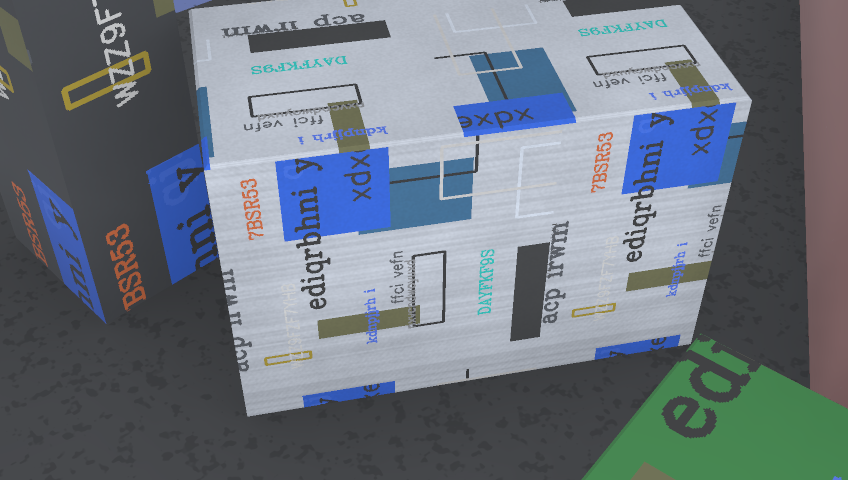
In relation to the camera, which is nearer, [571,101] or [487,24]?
[571,101]

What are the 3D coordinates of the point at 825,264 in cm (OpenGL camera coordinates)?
(10.6, -0.6, -28.3)

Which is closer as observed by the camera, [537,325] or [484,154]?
[484,154]

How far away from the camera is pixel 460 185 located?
0.232m

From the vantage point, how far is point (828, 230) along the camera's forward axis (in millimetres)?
287

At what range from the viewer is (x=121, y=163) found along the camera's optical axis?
26.8 centimetres

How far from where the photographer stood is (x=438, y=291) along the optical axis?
0.253 meters

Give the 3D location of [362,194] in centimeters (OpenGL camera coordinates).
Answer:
(-1.3, 1.0, -22.8)

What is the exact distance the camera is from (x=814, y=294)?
0.957 ft

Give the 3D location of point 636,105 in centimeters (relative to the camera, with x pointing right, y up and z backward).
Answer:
(4.6, 2.9, -23.1)

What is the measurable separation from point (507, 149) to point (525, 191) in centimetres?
1.3

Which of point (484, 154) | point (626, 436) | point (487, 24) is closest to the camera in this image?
point (626, 436)

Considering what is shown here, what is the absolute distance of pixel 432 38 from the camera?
9.85 inches

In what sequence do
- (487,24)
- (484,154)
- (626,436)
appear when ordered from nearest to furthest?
(626,436) < (484,154) < (487,24)

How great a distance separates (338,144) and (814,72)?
0.660ft

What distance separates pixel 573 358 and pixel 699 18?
185 mm

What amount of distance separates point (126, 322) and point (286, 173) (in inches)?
3.83

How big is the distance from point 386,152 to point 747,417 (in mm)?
88

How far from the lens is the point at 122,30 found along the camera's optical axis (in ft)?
0.816

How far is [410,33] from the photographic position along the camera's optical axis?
0.252 m

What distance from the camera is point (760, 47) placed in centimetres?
39.5

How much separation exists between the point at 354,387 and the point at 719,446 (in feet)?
0.337

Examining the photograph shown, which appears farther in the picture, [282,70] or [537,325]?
[537,325]
